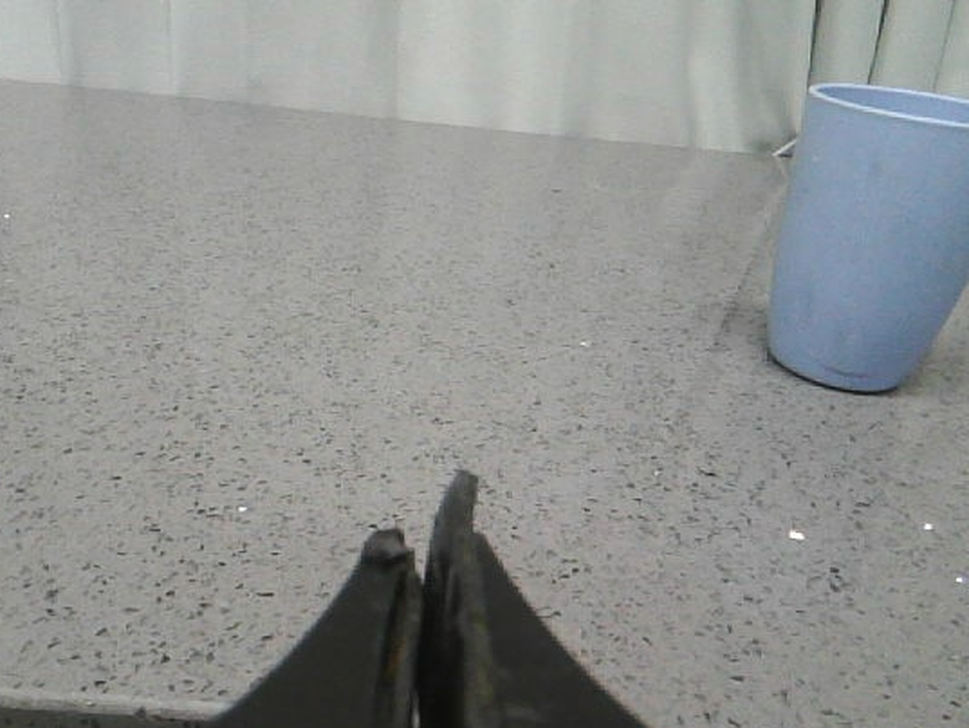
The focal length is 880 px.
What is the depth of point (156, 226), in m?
0.455
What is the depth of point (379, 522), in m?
0.247
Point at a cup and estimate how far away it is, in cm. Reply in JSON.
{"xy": [885, 232], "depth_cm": 31.3}
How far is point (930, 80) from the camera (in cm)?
74.4
